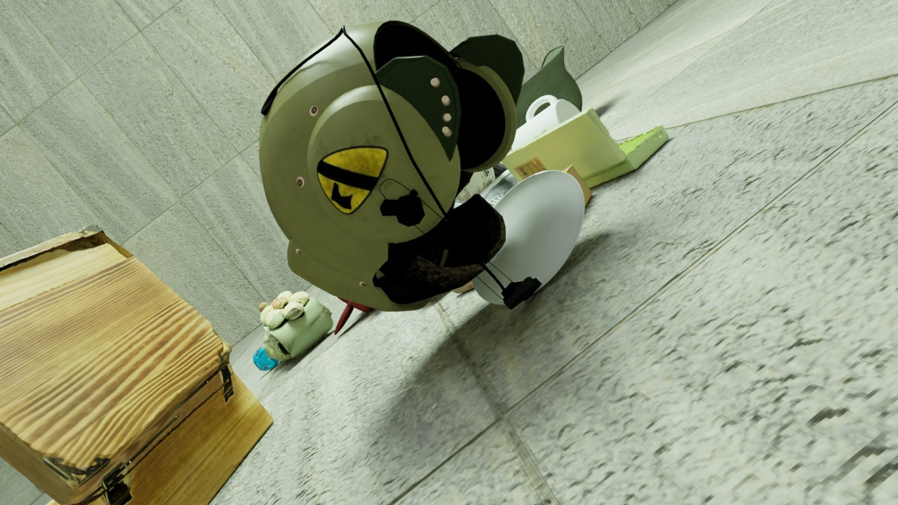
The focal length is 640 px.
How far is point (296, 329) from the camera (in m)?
1.123
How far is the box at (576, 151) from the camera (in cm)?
75.3
